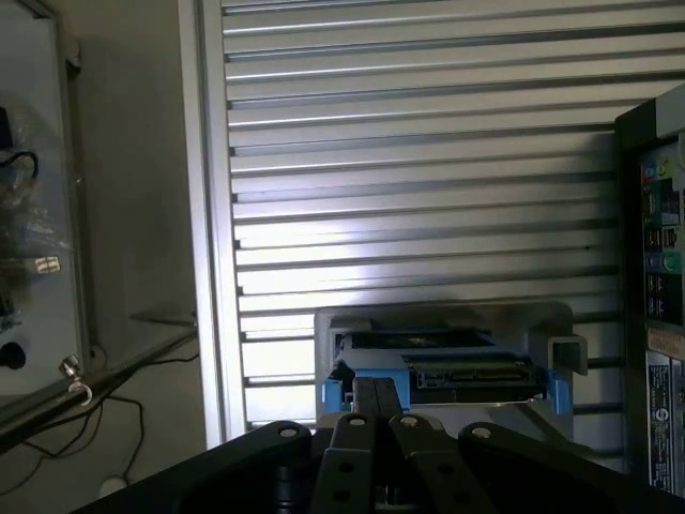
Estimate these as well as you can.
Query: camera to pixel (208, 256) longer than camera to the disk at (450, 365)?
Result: Yes
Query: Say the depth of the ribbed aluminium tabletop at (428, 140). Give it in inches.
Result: 14.0
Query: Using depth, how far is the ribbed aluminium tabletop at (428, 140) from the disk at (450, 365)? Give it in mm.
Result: 207
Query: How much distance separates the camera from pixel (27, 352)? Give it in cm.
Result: 105.9
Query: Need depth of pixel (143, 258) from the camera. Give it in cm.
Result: 120.9
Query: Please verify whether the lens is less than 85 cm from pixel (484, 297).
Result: Yes
